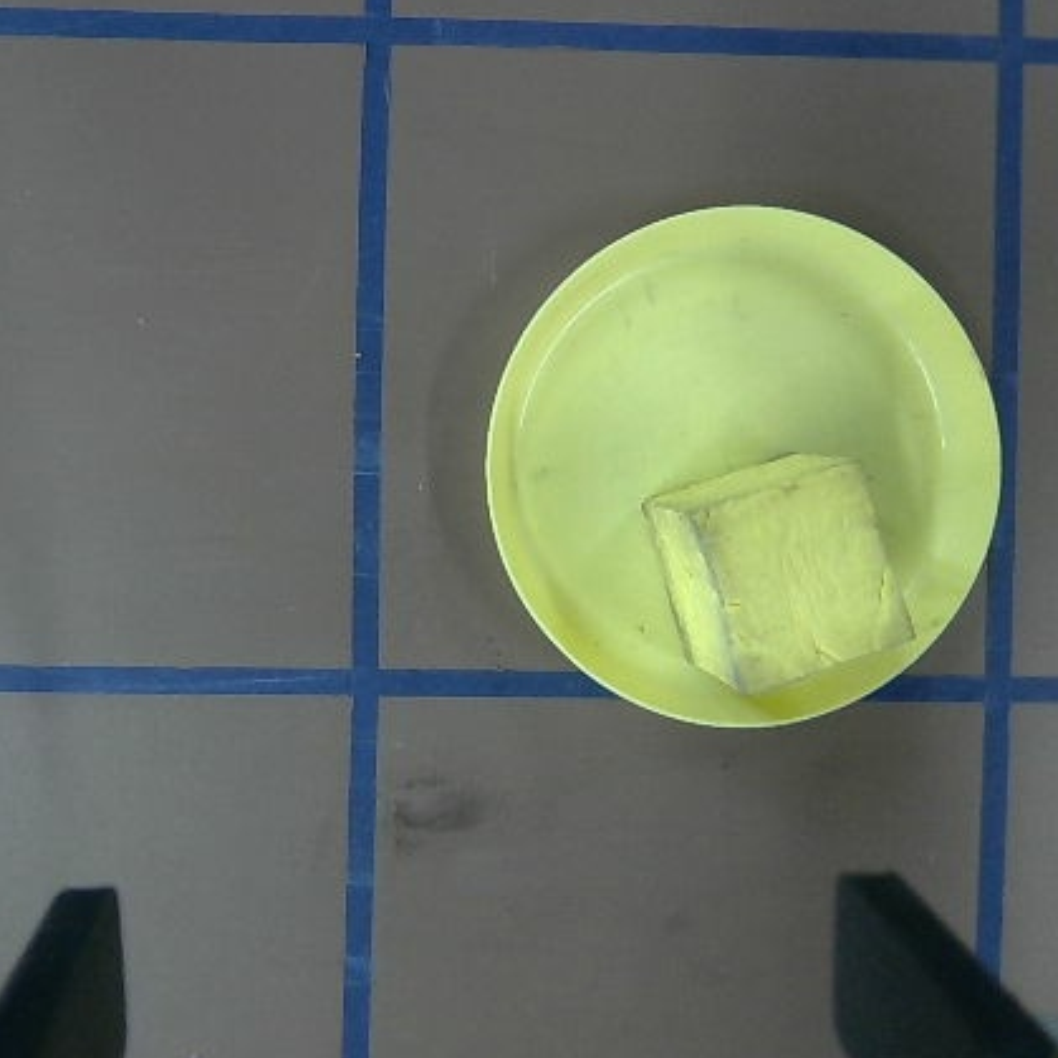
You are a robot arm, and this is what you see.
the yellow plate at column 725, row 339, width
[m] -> 0.185 m
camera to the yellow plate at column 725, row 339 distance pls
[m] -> 0.427 m
